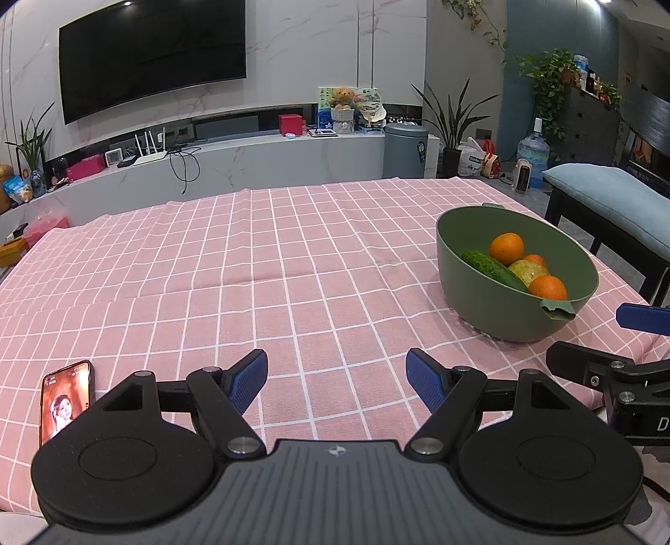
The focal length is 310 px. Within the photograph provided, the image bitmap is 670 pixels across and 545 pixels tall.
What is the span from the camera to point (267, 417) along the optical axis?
0.723 feet

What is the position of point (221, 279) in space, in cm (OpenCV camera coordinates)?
(-14.0, 0.1, 36.4)

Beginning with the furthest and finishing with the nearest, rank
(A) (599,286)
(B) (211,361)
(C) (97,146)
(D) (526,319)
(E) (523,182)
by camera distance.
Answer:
(E) (523,182) > (C) (97,146) > (A) (599,286) > (B) (211,361) > (D) (526,319)

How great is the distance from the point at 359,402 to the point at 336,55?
1.95 meters

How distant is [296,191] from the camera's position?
2.008ft

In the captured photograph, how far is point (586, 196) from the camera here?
0.53m

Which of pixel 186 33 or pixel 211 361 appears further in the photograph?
pixel 186 33

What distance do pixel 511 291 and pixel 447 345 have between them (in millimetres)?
85

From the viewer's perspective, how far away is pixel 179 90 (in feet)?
4.61

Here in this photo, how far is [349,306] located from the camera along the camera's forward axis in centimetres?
32.9

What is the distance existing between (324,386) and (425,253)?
24.8cm

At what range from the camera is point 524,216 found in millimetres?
348

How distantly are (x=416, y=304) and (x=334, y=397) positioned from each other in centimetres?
14.2

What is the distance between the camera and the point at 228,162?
1.53 metres

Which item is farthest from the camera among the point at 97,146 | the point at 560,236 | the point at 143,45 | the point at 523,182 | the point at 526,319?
the point at 523,182

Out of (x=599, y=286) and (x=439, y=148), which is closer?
(x=599, y=286)

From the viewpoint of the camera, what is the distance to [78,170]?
4.421 ft

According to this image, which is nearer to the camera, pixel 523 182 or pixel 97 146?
pixel 97 146

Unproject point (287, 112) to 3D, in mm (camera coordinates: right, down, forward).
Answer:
(-304, -1025, 1722)

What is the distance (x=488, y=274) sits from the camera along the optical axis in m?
0.28

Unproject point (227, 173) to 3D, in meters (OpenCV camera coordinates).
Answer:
(-0.596, -0.571, 1.564)

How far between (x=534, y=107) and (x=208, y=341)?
9.501ft

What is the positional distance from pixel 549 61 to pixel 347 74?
1.75m
